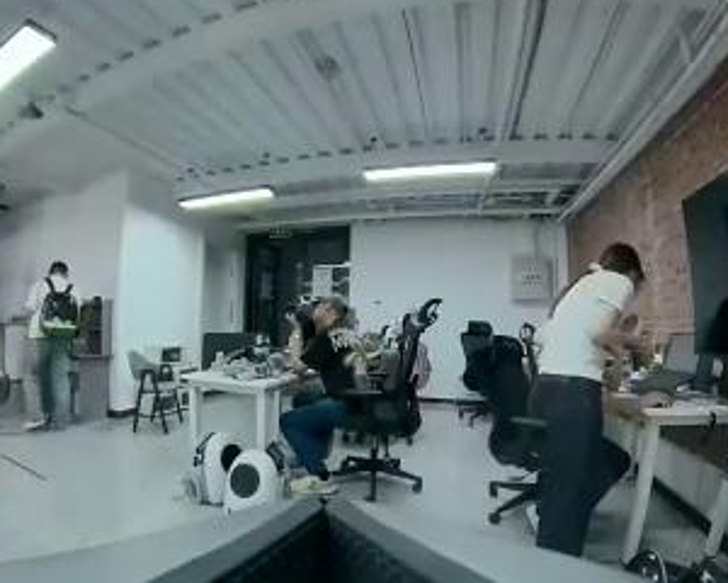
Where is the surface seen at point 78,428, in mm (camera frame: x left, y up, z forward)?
(2824, -1310, 2881)

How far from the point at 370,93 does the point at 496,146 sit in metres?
1.335

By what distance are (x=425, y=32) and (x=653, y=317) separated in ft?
8.501

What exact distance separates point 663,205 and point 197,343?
5.175 metres

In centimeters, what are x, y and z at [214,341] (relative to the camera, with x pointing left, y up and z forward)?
(100.0, -32.4, 232.9)

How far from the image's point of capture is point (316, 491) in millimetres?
2102

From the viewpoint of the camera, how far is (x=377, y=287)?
5.274 meters

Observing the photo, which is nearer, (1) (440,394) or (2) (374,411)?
(2) (374,411)

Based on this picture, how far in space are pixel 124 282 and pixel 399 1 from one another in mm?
3696

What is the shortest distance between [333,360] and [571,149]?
3054 millimetres

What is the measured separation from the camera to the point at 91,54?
1990 mm

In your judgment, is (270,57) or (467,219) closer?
(270,57)

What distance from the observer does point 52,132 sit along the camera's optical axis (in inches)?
107.47

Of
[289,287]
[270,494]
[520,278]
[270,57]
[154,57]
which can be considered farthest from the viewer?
[289,287]

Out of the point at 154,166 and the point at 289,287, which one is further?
the point at 289,287

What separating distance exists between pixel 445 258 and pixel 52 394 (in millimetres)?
4963

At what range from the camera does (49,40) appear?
4.415 ft

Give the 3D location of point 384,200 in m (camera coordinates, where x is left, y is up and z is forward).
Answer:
(-0.286, 1.237, 4.986)

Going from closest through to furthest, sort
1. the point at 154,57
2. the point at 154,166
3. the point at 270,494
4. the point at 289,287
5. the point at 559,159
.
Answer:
the point at 270,494, the point at 154,57, the point at 559,159, the point at 154,166, the point at 289,287

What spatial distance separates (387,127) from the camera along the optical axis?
335.3 cm

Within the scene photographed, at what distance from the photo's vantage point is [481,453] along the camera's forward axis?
3015mm

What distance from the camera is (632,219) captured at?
2854 millimetres

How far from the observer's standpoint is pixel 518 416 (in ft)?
6.272
